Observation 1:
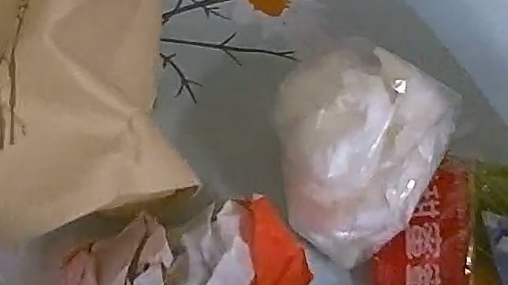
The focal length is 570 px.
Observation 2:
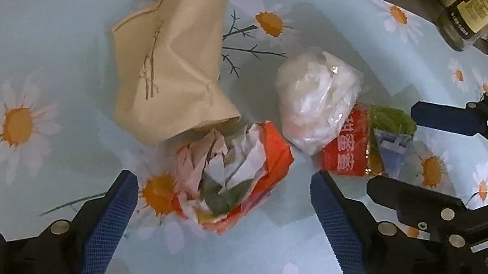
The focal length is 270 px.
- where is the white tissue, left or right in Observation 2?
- Right.
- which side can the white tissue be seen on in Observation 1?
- Right.
